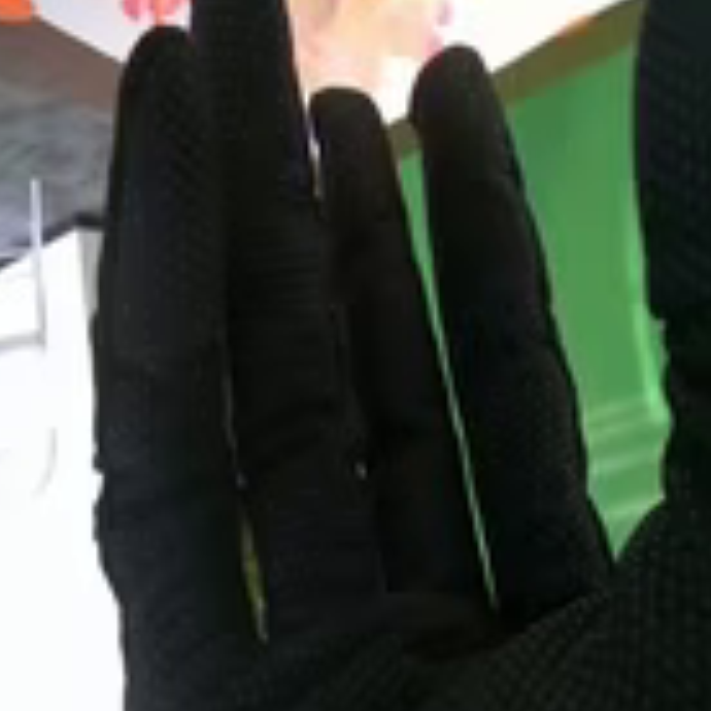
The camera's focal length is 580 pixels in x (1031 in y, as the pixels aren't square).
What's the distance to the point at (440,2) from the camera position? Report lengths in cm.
About 19 cm
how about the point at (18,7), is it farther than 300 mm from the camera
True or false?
False
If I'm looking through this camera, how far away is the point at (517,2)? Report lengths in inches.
About 10 in
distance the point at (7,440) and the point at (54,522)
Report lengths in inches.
About 11 in
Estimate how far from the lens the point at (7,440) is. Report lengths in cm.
About 271 cm
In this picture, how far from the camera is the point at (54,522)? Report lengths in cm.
About 282 cm
